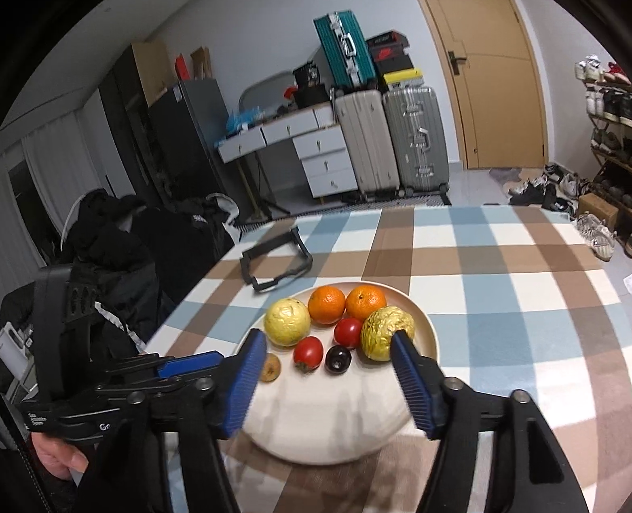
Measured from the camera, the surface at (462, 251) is 0.30 m away.
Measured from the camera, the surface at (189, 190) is 1.99 m away.
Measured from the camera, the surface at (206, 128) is 1.71 m away.
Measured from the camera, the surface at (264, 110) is 1.87 m away.
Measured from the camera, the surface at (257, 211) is 2.21 m away.
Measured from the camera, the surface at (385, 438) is 0.13 m away.
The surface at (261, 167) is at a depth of 2.15 m.
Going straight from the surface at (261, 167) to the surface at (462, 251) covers 2.14 m.
